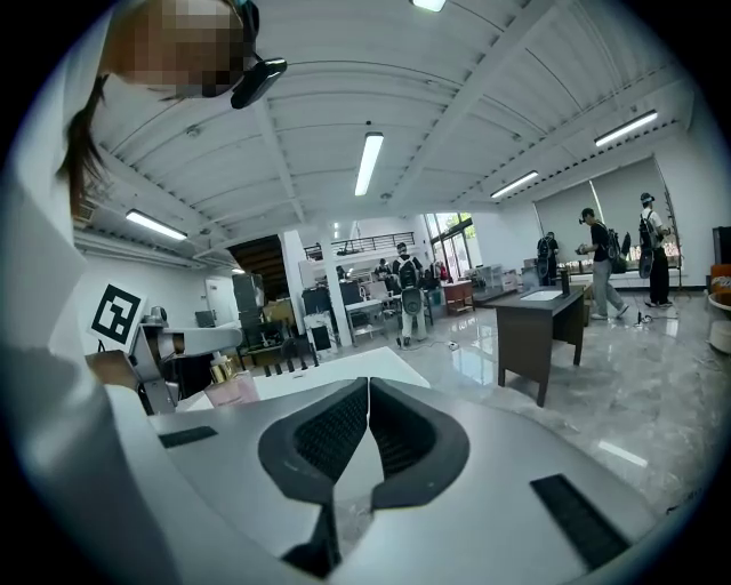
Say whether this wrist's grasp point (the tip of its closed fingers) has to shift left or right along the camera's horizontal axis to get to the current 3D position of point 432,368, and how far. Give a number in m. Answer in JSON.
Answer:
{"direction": "right", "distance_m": 0.772}

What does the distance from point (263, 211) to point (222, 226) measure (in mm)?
987

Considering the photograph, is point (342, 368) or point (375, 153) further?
point (375, 153)

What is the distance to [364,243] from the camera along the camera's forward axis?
17.755 feet

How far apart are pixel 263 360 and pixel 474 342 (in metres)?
3.89

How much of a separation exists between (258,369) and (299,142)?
12.411 feet

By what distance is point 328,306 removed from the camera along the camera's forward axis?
369.7 centimetres

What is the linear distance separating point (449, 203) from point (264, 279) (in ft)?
17.61

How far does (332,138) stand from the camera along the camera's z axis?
1.64m

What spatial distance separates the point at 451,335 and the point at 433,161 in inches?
118.57

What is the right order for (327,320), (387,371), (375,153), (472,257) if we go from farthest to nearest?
(472,257) → (327,320) → (375,153) → (387,371)

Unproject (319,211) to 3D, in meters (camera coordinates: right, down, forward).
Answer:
(-1.069, -1.750, 3.407)

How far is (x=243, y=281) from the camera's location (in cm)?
332.2

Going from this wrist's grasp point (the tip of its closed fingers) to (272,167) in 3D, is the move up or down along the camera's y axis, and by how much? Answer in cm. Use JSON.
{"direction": "up", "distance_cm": 175.6}

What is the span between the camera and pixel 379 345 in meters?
3.14

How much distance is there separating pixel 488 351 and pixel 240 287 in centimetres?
470.1

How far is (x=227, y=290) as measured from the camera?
480.5cm

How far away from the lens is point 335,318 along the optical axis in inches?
143.32

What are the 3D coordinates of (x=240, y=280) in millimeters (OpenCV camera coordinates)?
(-2869, -286, 3303)

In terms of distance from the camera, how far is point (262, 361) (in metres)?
3.08

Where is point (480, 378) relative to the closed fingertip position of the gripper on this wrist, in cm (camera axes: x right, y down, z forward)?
(111.7, 80.1, 132.7)

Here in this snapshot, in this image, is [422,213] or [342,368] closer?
[342,368]

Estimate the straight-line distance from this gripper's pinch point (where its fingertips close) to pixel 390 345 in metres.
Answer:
3.09

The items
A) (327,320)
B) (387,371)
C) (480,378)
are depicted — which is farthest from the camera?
(327,320)

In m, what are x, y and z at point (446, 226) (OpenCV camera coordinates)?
(2.488, -2.151, 5.069)

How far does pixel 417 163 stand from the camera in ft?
7.20

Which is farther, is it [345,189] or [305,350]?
[305,350]
